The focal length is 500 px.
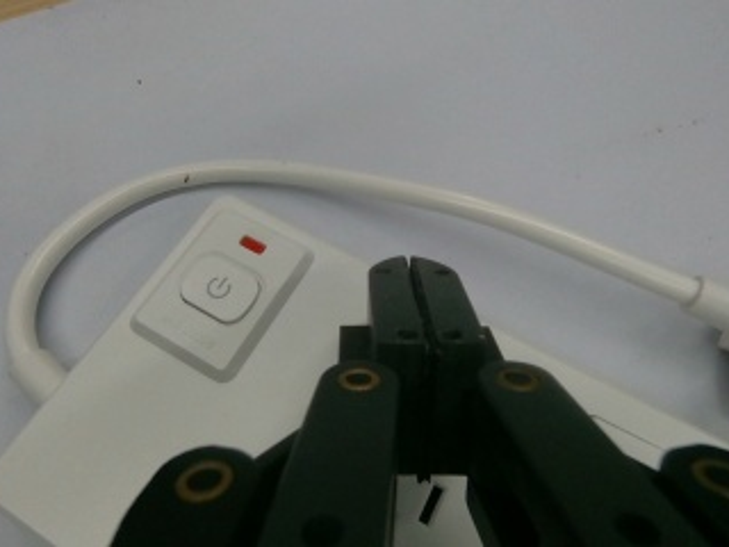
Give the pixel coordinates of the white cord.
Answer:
(331,185)

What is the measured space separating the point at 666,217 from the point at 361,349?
0.421ft

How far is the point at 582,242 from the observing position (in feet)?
0.432

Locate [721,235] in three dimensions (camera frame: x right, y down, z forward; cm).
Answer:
(11.5, -1.2, 16.0)

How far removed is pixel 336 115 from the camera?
0.587ft

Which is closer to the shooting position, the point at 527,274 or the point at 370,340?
the point at 370,340

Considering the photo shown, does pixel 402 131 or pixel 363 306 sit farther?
pixel 402 131

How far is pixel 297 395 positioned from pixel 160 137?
0.113 metres

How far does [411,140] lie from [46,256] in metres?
0.121

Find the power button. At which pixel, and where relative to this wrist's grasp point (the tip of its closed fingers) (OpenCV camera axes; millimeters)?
(219, 288), offset (-43, -4, 4)

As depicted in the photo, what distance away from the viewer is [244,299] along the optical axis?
0.117 metres

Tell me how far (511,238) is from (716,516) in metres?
0.112

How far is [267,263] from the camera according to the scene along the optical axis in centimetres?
12.2

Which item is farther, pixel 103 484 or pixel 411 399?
pixel 103 484

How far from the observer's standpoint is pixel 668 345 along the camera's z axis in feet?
0.469

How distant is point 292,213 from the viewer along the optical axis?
15.9cm

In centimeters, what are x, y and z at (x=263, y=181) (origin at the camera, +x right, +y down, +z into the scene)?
(-3.3, -3.0, 16.1)

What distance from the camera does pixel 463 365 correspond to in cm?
7.8

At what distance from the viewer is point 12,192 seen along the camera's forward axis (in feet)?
0.527
